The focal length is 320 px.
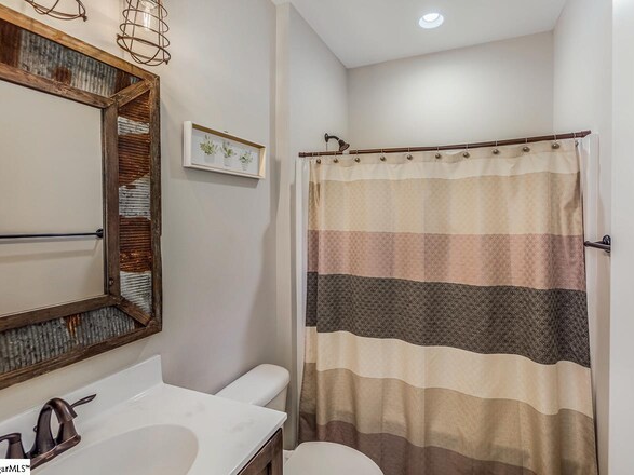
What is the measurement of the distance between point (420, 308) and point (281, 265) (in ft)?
2.66

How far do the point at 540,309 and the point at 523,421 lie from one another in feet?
1.75

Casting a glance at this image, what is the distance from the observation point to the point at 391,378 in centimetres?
172

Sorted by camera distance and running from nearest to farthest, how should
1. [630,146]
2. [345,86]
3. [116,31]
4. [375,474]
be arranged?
1. [630,146]
2. [116,31]
3. [375,474]
4. [345,86]

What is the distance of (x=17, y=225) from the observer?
0.80 metres

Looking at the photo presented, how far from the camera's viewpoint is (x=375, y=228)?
5.72 ft

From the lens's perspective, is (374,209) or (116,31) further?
(374,209)

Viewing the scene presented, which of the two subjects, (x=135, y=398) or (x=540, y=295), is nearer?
(x=135, y=398)

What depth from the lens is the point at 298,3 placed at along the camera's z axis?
185cm

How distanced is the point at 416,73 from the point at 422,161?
1.25 metres

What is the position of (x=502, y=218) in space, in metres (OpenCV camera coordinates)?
(0.88, -0.09, 1.51)

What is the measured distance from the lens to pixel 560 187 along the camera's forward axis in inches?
55.0

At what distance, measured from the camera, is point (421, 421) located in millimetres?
1641

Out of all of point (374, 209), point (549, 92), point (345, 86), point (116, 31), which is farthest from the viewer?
point (345, 86)

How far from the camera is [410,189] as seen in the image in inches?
65.7

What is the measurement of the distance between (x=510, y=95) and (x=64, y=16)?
249 cm

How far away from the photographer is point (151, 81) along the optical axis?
1107mm

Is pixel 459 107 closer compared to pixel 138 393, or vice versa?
pixel 138 393

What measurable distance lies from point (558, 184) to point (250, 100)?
149 centimetres

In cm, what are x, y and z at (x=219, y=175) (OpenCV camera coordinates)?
(-43, -28, 145)

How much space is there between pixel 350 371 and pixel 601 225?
1.36 metres

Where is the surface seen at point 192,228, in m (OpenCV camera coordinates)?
(-0.50, -0.04, 1.32)

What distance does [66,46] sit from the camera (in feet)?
2.89
